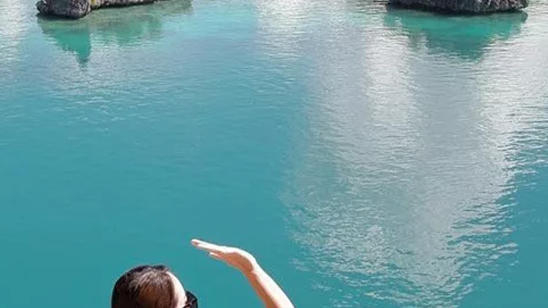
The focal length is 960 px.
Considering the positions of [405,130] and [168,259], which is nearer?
[168,259]

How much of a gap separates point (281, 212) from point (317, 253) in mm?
2558

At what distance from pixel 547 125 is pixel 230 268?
1534cm

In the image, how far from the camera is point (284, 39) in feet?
148

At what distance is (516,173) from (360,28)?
21.4 meters

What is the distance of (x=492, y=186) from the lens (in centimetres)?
2720

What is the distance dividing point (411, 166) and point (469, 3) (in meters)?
26.9

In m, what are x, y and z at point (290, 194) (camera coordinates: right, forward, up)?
(0.41, 26.08, -1.09)

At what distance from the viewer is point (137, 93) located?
117 feet

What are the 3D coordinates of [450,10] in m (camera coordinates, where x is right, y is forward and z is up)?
(9.36, 53.41, 7.70)

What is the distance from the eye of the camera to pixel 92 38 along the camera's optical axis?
146 ft

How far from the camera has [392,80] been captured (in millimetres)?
38361

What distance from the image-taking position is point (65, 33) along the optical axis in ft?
148

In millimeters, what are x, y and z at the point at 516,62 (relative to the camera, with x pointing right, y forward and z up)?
(10070, 42039, 3814)

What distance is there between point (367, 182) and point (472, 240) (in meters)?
4.07

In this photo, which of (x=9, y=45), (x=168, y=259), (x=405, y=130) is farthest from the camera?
(x=9, y=45)

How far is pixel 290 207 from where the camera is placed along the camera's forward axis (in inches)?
992

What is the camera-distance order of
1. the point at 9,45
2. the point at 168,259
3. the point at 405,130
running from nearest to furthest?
the point at 168,259 < the point at 405,130 < the point at 9,45

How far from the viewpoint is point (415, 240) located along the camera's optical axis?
77.0 ft

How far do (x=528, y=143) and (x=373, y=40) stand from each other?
614 inches

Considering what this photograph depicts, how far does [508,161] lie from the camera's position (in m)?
29.3

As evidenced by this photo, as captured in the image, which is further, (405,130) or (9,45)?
(9,45)
